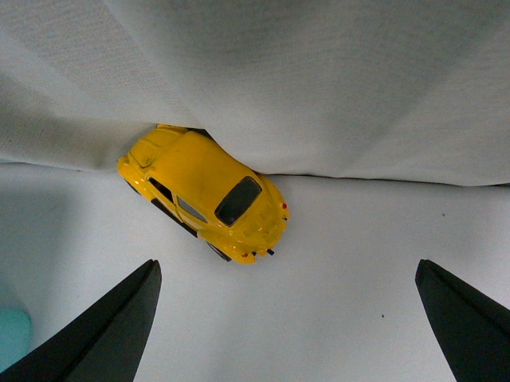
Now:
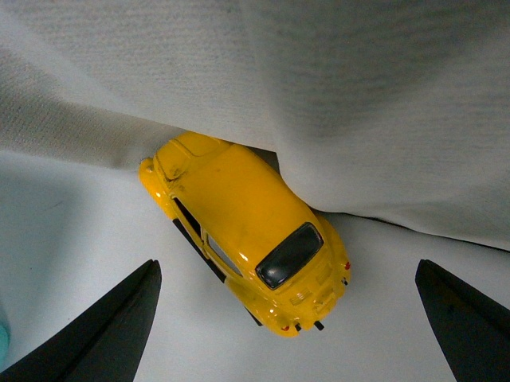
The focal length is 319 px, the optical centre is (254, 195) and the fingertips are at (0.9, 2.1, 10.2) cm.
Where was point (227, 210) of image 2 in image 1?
[188, 176]
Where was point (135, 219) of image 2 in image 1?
[120, 208]
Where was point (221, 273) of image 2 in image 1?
[194, 230]
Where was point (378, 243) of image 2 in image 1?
[310, 192]
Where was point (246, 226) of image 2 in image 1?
[203, 184]
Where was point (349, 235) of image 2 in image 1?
[287, 189]
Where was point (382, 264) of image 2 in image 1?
[313, 206]
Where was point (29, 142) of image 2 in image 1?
[34, 148]
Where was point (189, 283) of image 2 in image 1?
[171, 246]
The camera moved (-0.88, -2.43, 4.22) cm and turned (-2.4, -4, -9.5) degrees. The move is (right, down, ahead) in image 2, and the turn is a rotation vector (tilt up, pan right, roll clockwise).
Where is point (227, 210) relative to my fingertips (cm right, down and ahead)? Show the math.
Same point in image 1: (188, 176)
Lens distortion: small
Without the rotation = (188, 176) rotated by (2.4, 4, 9.5) degrees = (216, 154)
Shift in y = 154 - 210 = -56 px
Pixels from centre = 154 - 195 = -41 px
Depth = (focal length × move down - pixels from centre × move ahead) / shift = (319 × (-2.43) - (-41) × 4.22) / (-56) = (-775.17 - (-173.02)) / (-56) = -602.15 / (-56) = 10.8 cm
Right of the camera = (x - centre x) × depth / focal length = (227 - 254) × 10.8 / 319 = -0.9 cm
Down from the camera = (y - centre y) × depth / focal length = (210 - 195) × 10.8 / 319 = 0.5 cm
From the fingertips = (right, down, depth) - fingertips = (-0.9, 0.5, 10.8) - (0.9, 2.1, 10.2) = (-1.8, -1.6, 0.6) cm
Between the fingers? maybe
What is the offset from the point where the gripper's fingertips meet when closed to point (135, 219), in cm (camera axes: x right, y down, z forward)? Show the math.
Same point in image 1: (120, 208)
Lens distortion: small
Without the rotation = (120, 208) rotated by (2.4, 4, 9.5) degrees = (146, 175)
Shift in y = 175 - 219 = -44 px
Pixels from centre = 175 - 195 = -20 px
Depth = (focal length × move down - pixels from centre × move ahead) / shift = (319 × (-2.43) - (-20) × 4.22) / (-44) = (-775.17 - (-84.4)) / (-44) = -690.77 / (-44) = 15.7 cm
Right of the camera = (x - centre x) × depth / focal length = (135 - 254) × 15.7 / 319 = -5.9 cm
Down from the camera = (y - centre y) × depth / focal length = (219 - 195) × 15.7 / 319 = 1.2 cm
From the fingertips = (right, down, depth) - fingertips = (-5.9, 1.2, 15.7) - (0.9, 2.1, 10.2) = (-6.8, -0.9, 5.5) cm
Between the fingers? no
